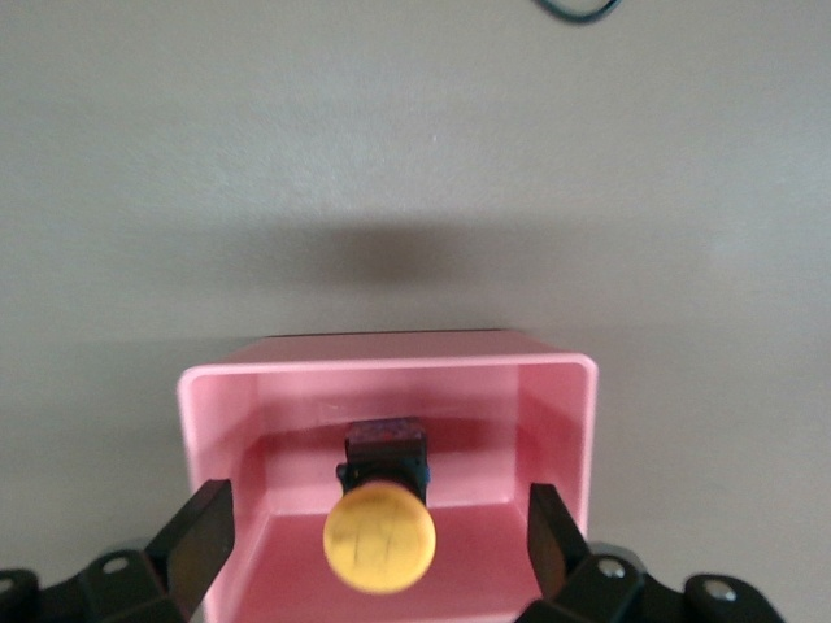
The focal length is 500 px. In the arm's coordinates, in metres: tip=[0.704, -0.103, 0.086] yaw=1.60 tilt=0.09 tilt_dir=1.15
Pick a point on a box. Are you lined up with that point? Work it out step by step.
Box: at (503, 403)
Going straight down, the gripper lands at: (385, 485)
Error right in the image ≈ 0.061 m
Error up in the image ≈ 0.000 m
Image right, in the arm's axes = (cos(yaw), sin(yaw)) = (cos(1.60), sin(1.60)) = (-0.029, 1.000)
Image up, in the arm's axes = (-sin(yaw), cos(yaw)) = (-1.000, -0.029)
Move = error right × image right + error up × image up = 0.061 × (-0.029, 1.000) + 0.000 × (-1.000, -0.029) = (-0.002, 0.061) m
Target = tip + move = (0.704, -0.103) + (-0.002, 0.061) = (0.702, -0.042) m
Length of the move = √((-0.002)² + 0.061²) = 0.061 m
Lined up (within 0.02 m)? 0.061 ≥ 0.02, so no
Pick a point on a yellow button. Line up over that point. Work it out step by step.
Yellow button: at (379, 531)
Going straight down, the gripper lands at: (385, 485)
Error right in the image ≈ -0.002 m
Error up in the image ≈ -0.012 m
Image right, in the arm's axes = (cos(yaw), sin(yaw)) = (cos(1.60), sin(1.60)) = (-0.029, 1.000)
Image up, in the arm's axes = (-sin(yaw), cos(yaw)) = (-1.000, -0.029)
Move = error right × image right + error up × image up = -0.002 × (-0.029, 1.000) + (-0.012) × (-1.000, -0.029) = (0.012, -0.002) m
Target = tip + move = (0.704, -0.103) + (0.012, -0.002) = (0.716, -0.105) m
Length of the move = √(0.012² + (-0.002)²) = 0.012 m
Lined up before moving (within 0.02 m)? 0.012 < 0.02, so yes
